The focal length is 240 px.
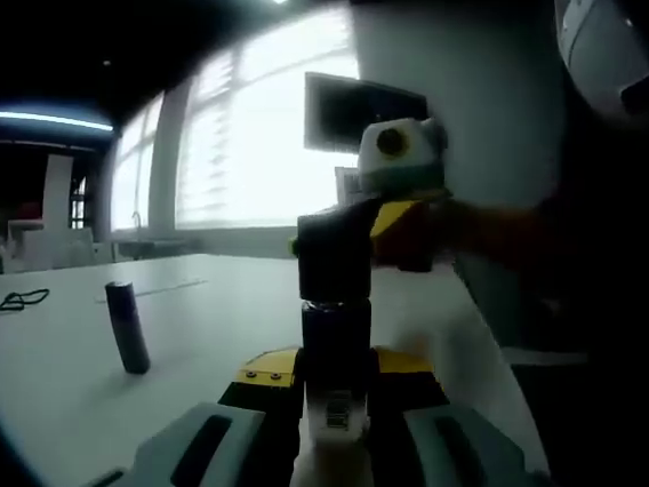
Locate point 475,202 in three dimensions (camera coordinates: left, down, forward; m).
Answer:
(-0.741, -0.202, 1.015)

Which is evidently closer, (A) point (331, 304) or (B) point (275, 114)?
(A) point (331, 304)

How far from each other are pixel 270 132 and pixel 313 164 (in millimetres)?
441

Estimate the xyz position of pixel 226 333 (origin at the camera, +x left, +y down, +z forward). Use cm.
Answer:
(11.7, 10.7, 26.0)

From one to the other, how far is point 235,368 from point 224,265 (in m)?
0.697

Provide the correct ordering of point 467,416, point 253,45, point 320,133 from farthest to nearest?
point 253,45
point 320,133
point 467,416

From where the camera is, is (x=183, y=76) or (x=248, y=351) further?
(x=183, y=76)

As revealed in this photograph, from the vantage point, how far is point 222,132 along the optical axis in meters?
1.702

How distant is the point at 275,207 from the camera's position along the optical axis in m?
1.502

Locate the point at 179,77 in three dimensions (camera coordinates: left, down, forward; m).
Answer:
(1.766, -2.046, 2.058)

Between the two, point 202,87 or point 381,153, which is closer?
point 381,153

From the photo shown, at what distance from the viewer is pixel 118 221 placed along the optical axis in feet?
8.426

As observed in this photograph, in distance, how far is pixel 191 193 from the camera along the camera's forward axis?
1.841 m

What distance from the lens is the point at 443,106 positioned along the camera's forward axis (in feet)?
3.408

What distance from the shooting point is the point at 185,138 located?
1905mm

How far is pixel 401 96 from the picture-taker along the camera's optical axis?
969 millimetres

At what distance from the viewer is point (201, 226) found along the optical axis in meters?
1.786

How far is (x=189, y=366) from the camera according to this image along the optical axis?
0.572 ft

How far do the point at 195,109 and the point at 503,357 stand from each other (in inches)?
103.76

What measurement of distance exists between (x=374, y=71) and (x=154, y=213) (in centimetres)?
239.1

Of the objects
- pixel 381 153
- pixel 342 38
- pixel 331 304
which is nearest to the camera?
pixel 331 304

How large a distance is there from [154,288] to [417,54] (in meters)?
1.682

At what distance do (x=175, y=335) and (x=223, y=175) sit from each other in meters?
1.686
